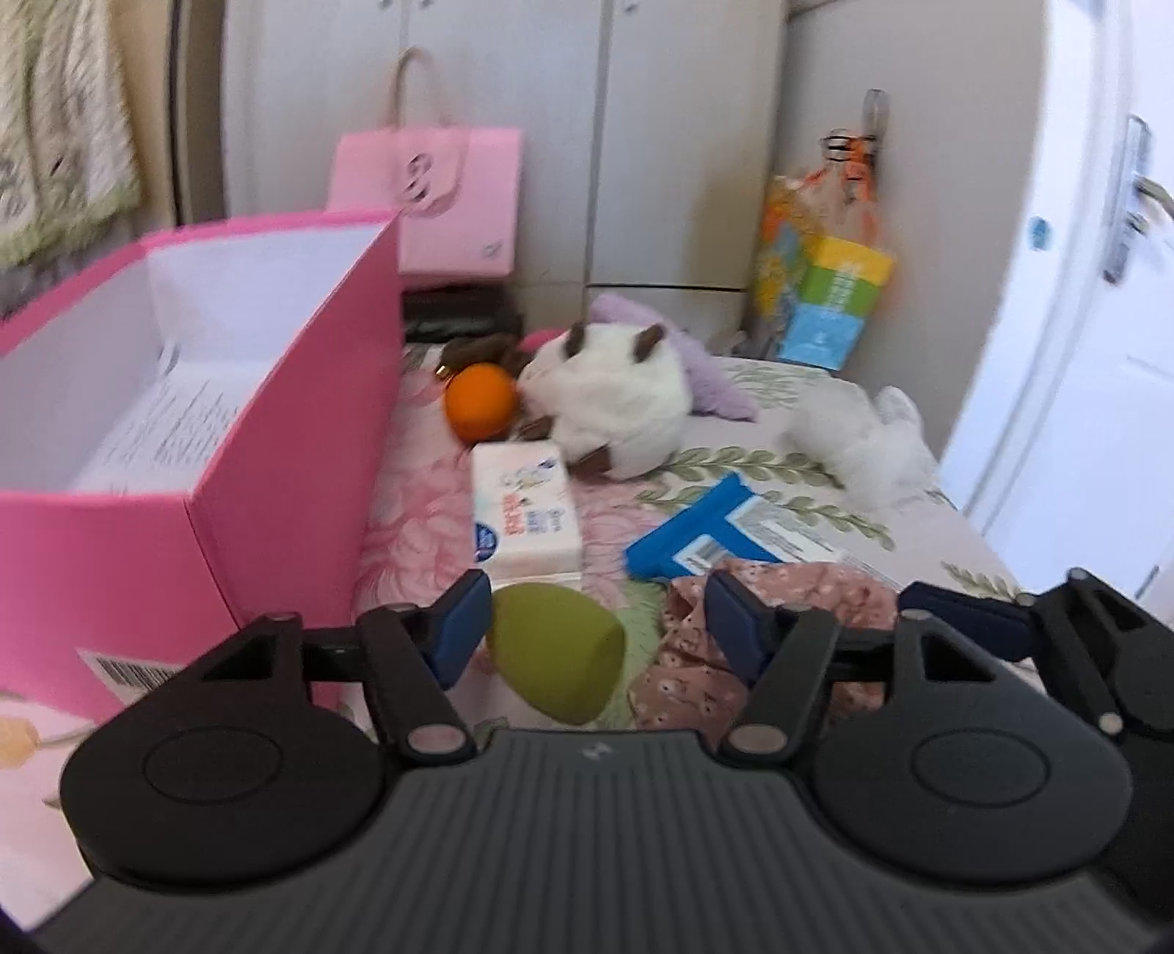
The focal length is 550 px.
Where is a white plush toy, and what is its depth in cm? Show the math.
Pixel: (609, 392)
Edge pixels: (522, 398), (691, 404)
Span in pixels = √((691 − 522)² + (404 − 398)²) = 169 px
True span ≈ 8.3 cm
Distance from the camera = focal length × true span / span in pixels = 550 × 8.3 / 169 = 27.0 cm
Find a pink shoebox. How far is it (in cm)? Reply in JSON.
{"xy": [197, 398], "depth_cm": 30.0}
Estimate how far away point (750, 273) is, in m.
1.090
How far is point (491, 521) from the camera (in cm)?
21.7
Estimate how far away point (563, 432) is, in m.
0.259
